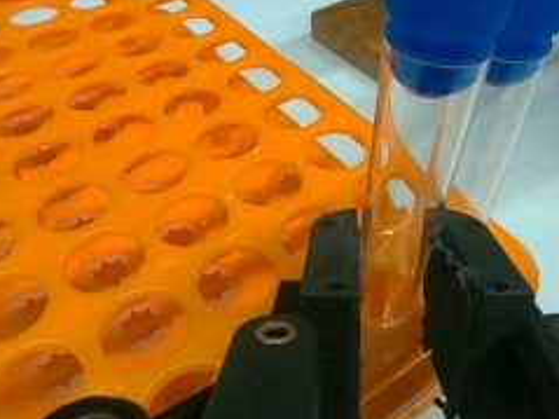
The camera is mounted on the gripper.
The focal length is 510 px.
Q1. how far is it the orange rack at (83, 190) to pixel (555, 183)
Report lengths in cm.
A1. 17.3 centimetres

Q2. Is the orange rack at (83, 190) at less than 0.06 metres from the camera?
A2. nope

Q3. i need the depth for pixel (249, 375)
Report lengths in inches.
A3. 2.5 inches

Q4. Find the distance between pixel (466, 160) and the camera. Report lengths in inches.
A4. 3.1 inches

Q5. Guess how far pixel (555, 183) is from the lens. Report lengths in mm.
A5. 196 millimetres

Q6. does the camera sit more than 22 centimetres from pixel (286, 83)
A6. nope

